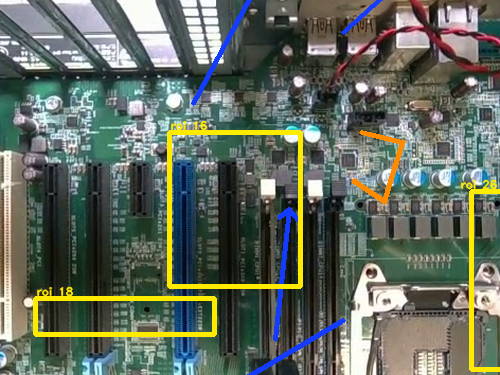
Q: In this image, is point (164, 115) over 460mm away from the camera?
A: Nope.
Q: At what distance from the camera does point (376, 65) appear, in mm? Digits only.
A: 203
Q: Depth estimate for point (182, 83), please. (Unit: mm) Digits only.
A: 205
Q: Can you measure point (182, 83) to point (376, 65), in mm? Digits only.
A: 93
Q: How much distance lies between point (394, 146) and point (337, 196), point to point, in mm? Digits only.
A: 44
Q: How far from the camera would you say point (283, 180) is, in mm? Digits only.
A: 198
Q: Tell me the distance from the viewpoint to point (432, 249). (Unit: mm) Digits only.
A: 200
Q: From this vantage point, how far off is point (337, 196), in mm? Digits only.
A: 185
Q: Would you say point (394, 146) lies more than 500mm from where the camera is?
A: Nope.
